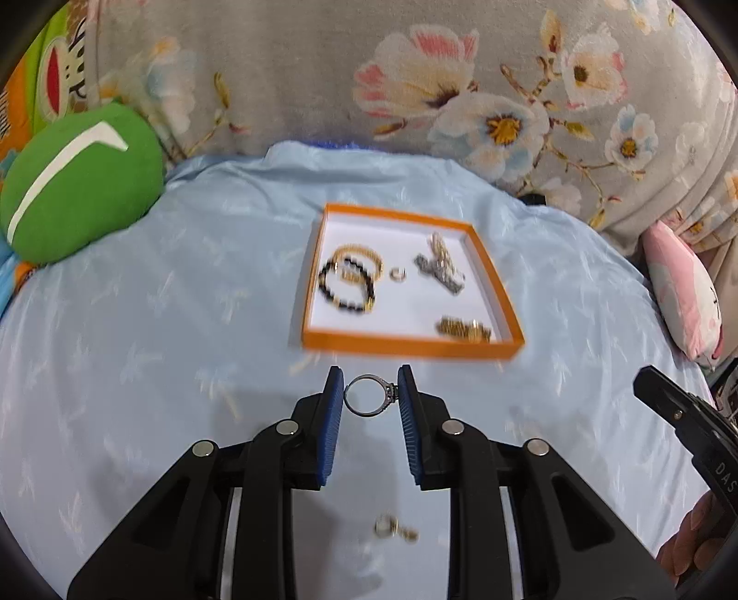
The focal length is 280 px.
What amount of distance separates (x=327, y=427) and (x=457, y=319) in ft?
0.77

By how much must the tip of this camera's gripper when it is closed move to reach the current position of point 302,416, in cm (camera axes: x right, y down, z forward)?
(-2.2, 0.4, -4.4)

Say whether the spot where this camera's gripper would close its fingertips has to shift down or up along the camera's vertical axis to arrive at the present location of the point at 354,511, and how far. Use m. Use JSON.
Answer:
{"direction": "down", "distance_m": 0.105}

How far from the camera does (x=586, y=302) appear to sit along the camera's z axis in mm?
363

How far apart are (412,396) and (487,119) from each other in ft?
1.54

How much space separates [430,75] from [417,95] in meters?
0.04

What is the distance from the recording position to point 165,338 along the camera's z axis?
0.21 meters

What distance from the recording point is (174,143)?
14.79 inches

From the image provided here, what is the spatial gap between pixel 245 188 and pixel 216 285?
19.3 cm

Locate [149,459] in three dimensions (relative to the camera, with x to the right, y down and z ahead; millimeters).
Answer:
(-161, 117, 135)

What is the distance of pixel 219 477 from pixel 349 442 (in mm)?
139

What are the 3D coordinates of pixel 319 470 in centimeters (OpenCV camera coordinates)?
(-1.3, 4.5, 6.5)

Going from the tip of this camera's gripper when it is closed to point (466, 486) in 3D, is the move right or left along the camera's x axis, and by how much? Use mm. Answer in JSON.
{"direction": "right", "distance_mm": 22}

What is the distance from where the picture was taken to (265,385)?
0.20 metres

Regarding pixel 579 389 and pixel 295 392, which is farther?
pixel 579 389

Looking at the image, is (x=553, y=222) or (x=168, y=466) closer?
(x=168, y=466)

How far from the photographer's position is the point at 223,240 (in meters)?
0.30

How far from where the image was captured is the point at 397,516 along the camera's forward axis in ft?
0.49

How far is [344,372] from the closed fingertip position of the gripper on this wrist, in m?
0.10

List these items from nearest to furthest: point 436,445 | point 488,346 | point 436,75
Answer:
point 436,445, point 488,346, point 436,75

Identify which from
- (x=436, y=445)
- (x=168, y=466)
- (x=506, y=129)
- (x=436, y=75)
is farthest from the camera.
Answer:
(x=506, y=129)

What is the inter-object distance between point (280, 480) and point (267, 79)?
0.48 metres

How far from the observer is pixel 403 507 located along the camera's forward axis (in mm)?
155

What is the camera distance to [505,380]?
0.24 metres

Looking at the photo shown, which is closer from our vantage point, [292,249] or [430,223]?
[292,249]

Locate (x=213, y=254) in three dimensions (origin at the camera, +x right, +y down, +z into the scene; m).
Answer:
(-0.178, -0.052, 0.289)

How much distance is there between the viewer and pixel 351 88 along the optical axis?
34.6cm
